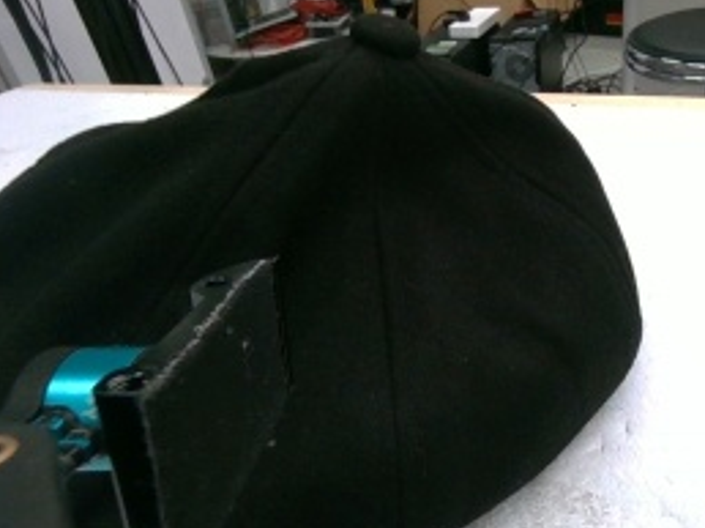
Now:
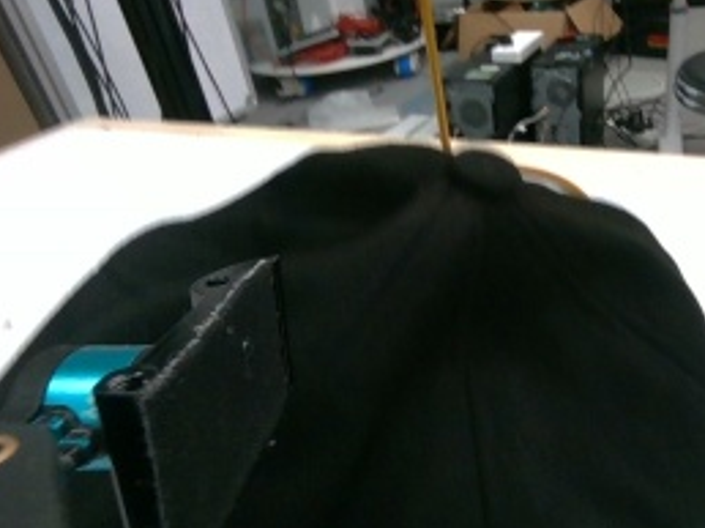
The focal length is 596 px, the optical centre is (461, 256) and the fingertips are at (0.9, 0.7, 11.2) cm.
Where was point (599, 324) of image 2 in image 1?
[496, 172]
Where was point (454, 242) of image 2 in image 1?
[356, 86]
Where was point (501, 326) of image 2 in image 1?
[405, 171]
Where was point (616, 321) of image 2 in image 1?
[511, 170]
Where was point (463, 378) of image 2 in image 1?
[369, 215]
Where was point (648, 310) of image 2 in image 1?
[541, 163]
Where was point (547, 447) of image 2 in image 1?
[446, 272]
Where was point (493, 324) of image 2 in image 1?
[397, 168]
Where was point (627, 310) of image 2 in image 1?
[521, 162]
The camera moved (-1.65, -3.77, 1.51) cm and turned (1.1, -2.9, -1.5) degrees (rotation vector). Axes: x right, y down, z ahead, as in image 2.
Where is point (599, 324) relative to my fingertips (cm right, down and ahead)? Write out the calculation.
In image 1: (496, 172)
Lens distortion: small
Without the rotation = (496, 172) rotated by (-1.1, 2.9, 1.5) degrees = (528, 185)
Disparity in y = 185 - 324 = -139 px
Pixels from centre = 185 - 256 = -71 px
Depth = (focal length * move down - pixels from centre * move ahead) / disparity = (596 * (-3.77) - (-71) * 1.51) / (-139) = (-2246.92 - (-107.21)) / (-139) = -2139.71 / (-139) = 15.4 cm
Right of the camera = (x - centre x) * depth / focal length = (599 - 461) * 15.4 / 596 = 3.6 cm
Down from the camera = (y - centre y) * depth / focal length = (324 - 256) * 15.4 / 596 = 1.8 cm
From the fingertips = (right, down, depth) - fingertips = (3.6, 1.8, 15.4) - (0.9, 0.7, 11.2) = (2.7, 1.1, 4.2) cm
If I closed now, would that point be between the fingertips? no
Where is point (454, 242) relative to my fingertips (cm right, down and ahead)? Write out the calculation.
In image 1: (356, 86)
Lens distortion: small
Without the rotation = (356, 86) rotated by (-1.1, 2.9, 1.5) degrees = (392, 97)
Disparity in y = 97 - 242 = -145 px
Pixels from centre = 97 - 256 = -159 px
Depth = (focal length * move down - pixels from centre * move ahead) / disparity = (596 * (-3.77) - (-159) * 1.51) / (-145) = (-2246.92 - (-240.09)) / (-145) = -2006.83 / (-145) = 13.8 cm
Right of the camera = (x - centre x) * depth / focal length = (454 - 461) * 13.8 / 596 = -0.2 cm
Down from the camera = (y - centre y) * depth / focal length = (242 - 256) * 13.8 / 596 = -0.3 cm
From the fingertips = (right, down, depth) - fingertips = (-0.2, -0.3, 13.8) - (0.9, 0.7, 11.2) = (-1.1, -1.0, 2.6) cm
If I closed now, would that point be between the fingertips? no
